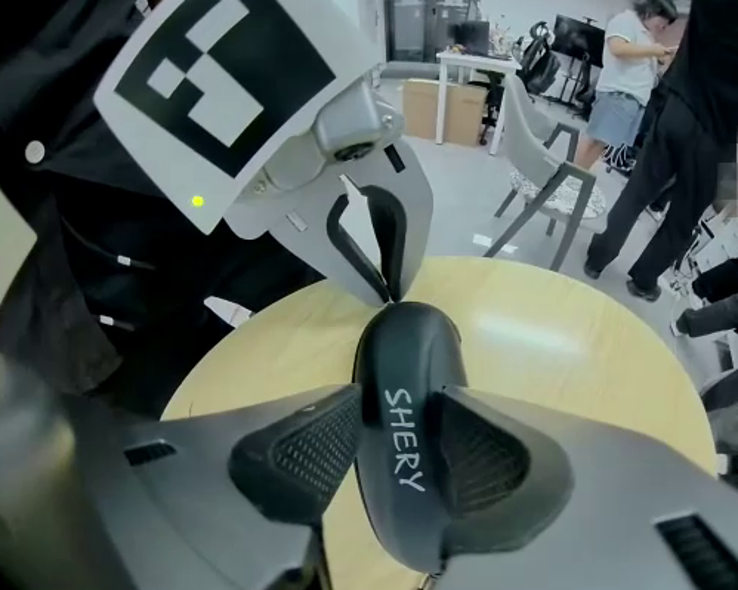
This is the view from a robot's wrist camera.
> Distance of the spot at pixel (400, 330) from the lens?
A) 3 inches B) 5 inches C) 1 inch D) 2 inches
B)
> How far is the table at (584, 351) from me, looking through this camera?
A) 2 inches B) 5 inches
B)
> Checking: how far is the case at (404, 389) from my camera right now?
A) 2 inches B) 4 inches C) 3 inches D) 1 inch
B)
> From where the camera is, is the spot at pixel (488, 204) the more distant one compared to the spot at pixel (519, 187)?
A) Yes B) No
A)
